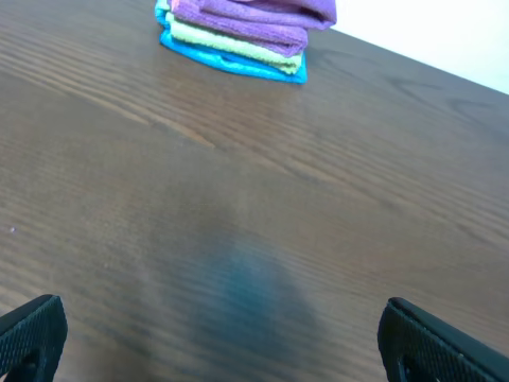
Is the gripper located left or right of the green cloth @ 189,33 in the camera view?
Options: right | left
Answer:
right
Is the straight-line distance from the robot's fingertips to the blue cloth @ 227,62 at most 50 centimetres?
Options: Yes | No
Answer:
Yes
